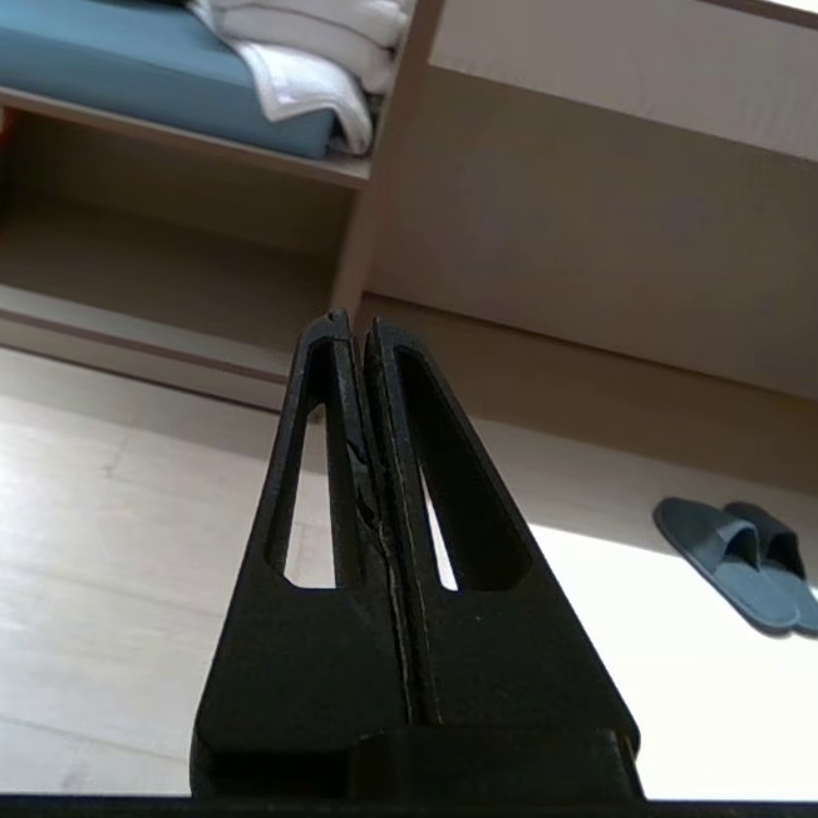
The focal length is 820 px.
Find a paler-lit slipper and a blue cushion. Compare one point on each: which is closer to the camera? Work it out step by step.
Paler-lit slipper: pixel (714, 537), depth ~ 125.1 cm
Blue cushion: pixel (89, 48), depth ~ 112.0 cm
Depths: 112.0 < 125.1
Closer to the camera: blue cushion
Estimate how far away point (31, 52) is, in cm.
112.6
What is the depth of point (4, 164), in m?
1.610
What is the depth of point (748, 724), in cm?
102.2
